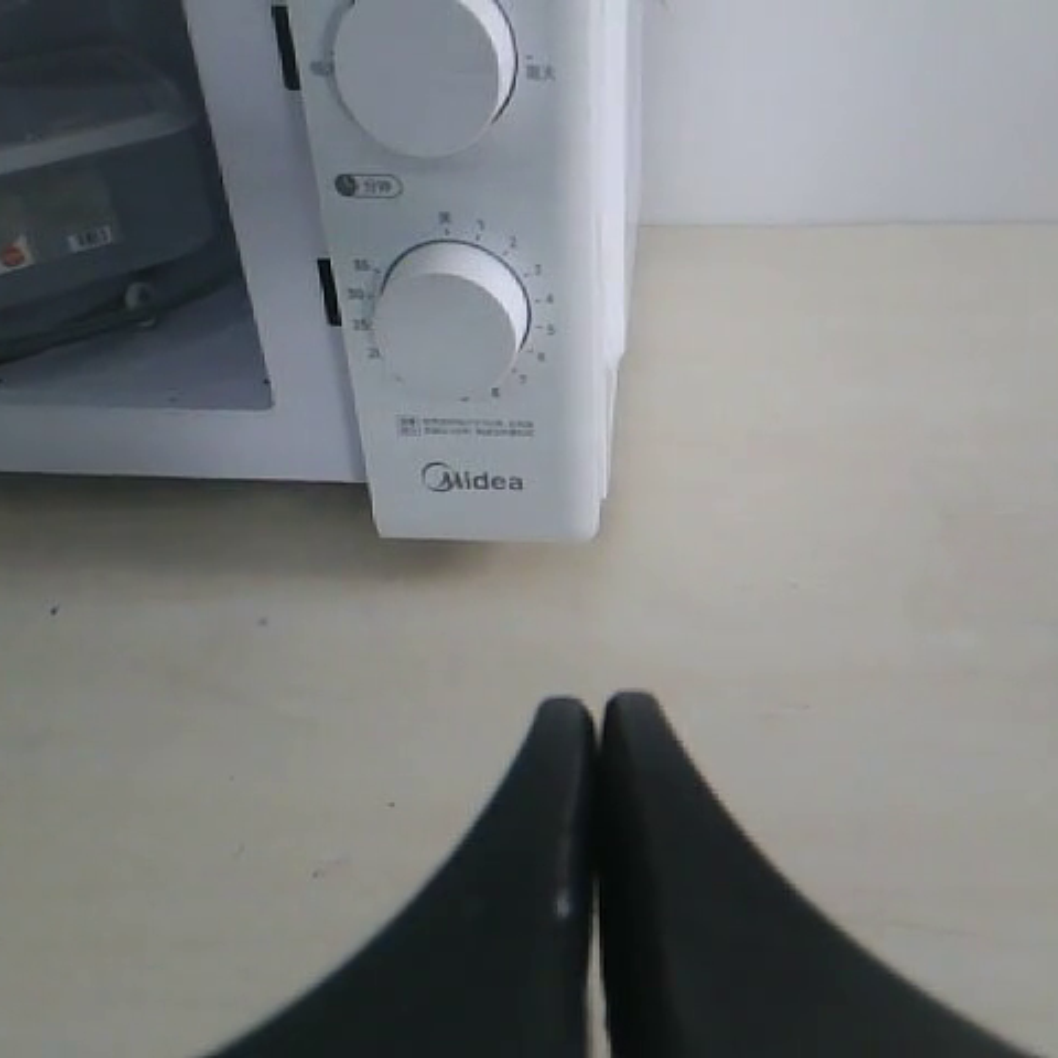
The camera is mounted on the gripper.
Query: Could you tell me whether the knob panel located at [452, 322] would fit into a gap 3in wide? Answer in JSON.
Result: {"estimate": true}
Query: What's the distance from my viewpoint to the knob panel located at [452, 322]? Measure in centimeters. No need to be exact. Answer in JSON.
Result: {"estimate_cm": 32}
